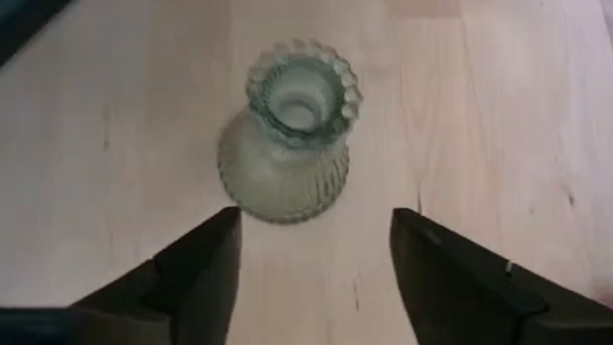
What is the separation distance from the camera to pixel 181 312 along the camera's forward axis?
0.060 metres

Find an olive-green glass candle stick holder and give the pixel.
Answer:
(287,135)

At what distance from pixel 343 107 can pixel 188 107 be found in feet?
0.373

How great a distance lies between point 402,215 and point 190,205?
5.53 inches

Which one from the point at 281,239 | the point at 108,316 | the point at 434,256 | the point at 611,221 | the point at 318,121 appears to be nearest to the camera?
the point at 108,316

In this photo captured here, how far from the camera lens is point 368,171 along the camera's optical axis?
0.235 metres

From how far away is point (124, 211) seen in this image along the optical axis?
0.694 ft

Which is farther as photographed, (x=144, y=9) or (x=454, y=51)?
(x=454, y=51)

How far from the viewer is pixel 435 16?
0.264 metres

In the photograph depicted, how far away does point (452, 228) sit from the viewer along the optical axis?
23.5cm

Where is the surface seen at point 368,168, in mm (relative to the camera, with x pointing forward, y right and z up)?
(236, 33, 2)

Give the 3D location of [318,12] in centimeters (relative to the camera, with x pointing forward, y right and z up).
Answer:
(25.3, 0.7, 9.5)

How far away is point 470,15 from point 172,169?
201 mm

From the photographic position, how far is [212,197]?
0.720 feet

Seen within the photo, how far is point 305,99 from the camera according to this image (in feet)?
0.490

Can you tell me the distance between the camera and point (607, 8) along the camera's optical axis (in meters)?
0.287

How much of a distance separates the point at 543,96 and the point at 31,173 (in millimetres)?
290

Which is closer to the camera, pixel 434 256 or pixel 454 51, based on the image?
pixel 434 256
